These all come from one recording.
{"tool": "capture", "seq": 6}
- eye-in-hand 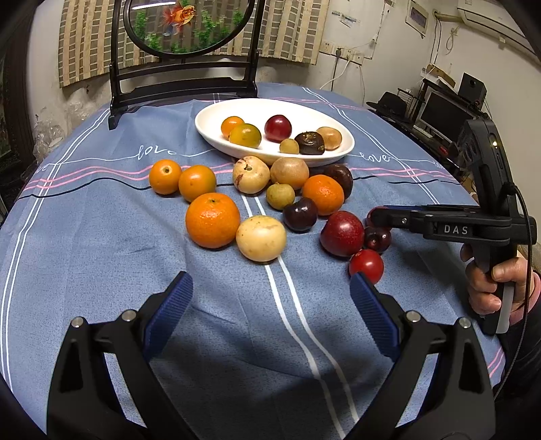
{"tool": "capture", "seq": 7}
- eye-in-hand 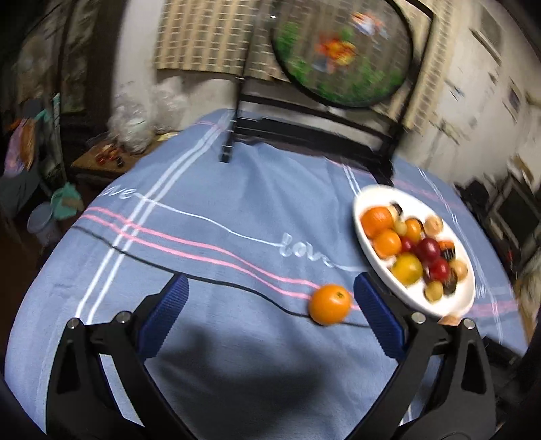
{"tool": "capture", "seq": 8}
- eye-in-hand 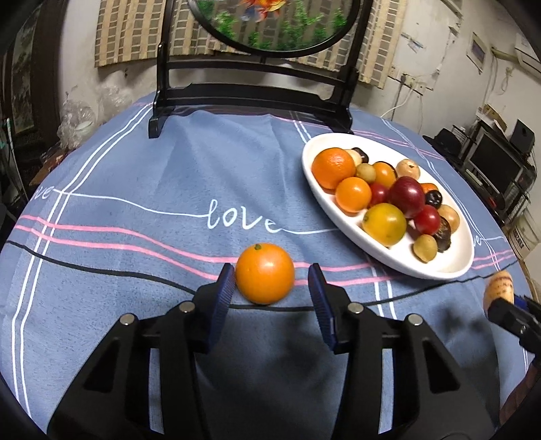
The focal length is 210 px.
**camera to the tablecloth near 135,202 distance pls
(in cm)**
16.0 centimeters

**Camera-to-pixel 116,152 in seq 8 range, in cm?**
20.7 centimeters

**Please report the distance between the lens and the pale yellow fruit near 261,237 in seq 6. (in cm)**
14.9 centimeters

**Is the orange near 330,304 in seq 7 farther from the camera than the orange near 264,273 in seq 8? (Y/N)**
Y

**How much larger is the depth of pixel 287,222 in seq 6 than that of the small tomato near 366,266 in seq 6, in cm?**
4.2 centimeters

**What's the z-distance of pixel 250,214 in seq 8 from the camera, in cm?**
17.2 centimeters

